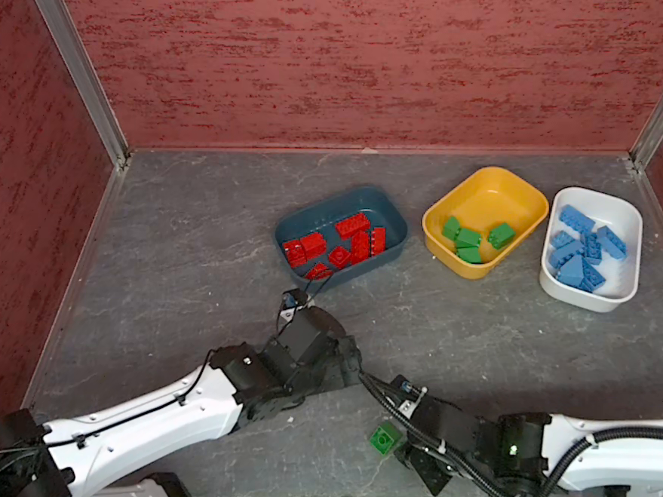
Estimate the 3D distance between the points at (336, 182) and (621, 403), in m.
0.676
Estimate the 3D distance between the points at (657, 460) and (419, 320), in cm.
51.5
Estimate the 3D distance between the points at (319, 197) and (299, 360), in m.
0.558
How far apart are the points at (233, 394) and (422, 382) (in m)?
0.442
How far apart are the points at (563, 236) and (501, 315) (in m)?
0.218
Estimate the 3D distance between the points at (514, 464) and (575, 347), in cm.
42.2
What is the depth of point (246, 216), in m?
1.128
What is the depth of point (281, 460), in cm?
83.1
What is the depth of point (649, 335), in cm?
96.1
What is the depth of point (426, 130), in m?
1.228
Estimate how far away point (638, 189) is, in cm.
120.9
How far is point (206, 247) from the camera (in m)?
1.080
